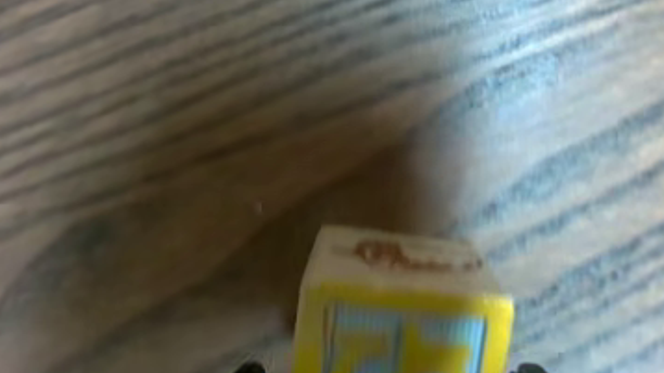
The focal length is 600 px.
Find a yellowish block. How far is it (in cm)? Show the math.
Location: (403, 333)
Edge pixels: (295, 344), (505, 370)
Size in pixels = sqrt((505 - 295)^2 + (370 - 344)^2) = 212 px
Actual size ≈ 2.9 cm
Distance from the camera = focal length * actual size / size in pixels = 600 * 2.9 / 212 = 8.2 cm
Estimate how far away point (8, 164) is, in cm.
10.9
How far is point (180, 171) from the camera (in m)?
0.110
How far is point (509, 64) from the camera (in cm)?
10.7
